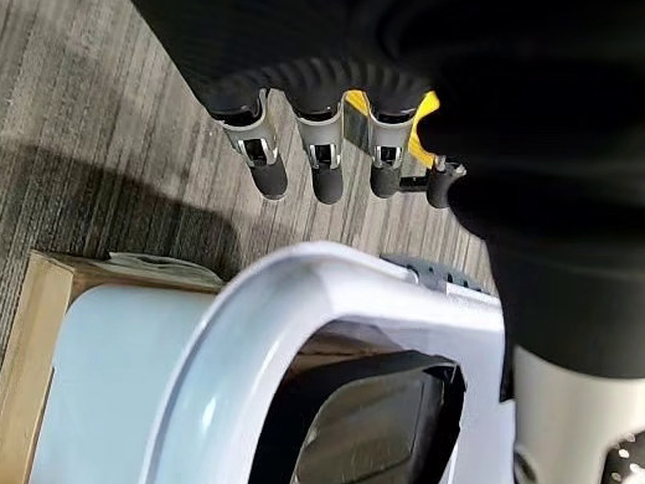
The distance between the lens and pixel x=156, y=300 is 243 mm.
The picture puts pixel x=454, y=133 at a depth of 62 mm.
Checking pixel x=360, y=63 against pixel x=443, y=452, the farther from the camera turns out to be pixel x=443, y=452.
